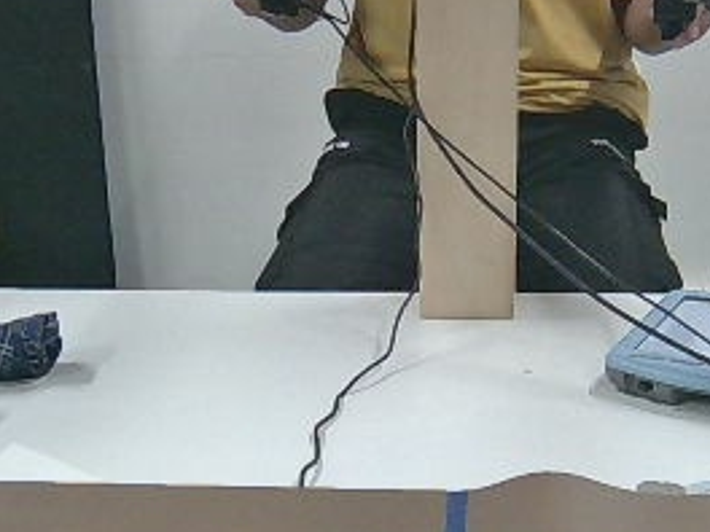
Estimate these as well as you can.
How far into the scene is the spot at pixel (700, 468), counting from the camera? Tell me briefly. The camera is 88 centimetres from the spot at pixel (700, 468).
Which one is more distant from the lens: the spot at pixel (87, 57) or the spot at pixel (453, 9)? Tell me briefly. Looks like the spot at pixel (87, 57).
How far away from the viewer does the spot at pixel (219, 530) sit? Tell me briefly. That's 60 centimetres.
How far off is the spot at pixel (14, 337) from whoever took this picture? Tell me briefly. It's about 109 centimetres away.
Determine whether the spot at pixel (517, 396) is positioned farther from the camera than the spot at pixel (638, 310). no
